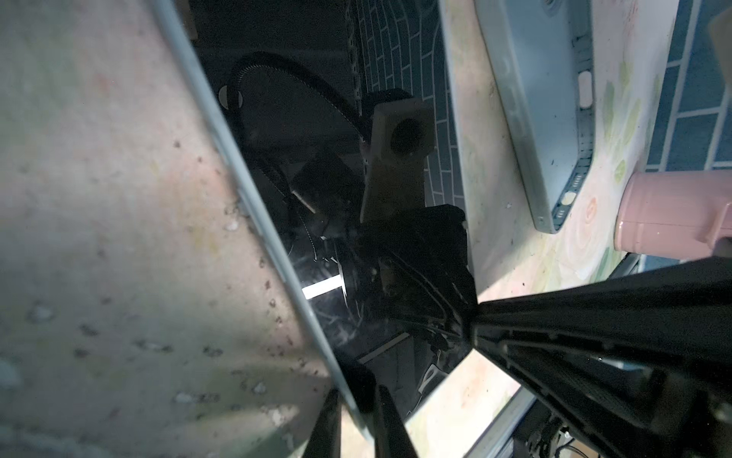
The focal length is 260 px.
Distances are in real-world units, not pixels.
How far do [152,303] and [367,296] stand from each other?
2.29 inches

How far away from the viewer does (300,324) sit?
0.082 meters

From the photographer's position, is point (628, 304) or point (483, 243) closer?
point (628, 304)

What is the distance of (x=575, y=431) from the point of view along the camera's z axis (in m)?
0.077

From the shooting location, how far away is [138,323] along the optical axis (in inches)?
2.29

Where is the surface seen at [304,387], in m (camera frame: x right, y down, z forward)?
(-0.017, 0.043, 0.087)

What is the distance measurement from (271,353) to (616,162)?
1.154 ft

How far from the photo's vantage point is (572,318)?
0.082 meters

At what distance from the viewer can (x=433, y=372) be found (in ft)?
0.356

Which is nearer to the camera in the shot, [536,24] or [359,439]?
[359,439]

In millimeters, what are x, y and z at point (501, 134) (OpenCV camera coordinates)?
(74, -54, 129)

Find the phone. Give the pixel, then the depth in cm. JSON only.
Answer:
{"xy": [317, 245], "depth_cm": 7.7}

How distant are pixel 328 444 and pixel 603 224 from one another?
0.341m

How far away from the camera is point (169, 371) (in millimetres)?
63

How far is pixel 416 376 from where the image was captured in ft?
0.343

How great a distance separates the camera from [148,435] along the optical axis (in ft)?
0.207

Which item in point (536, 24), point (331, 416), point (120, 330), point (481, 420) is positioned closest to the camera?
point (120, 330)

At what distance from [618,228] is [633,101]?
5.00 inches
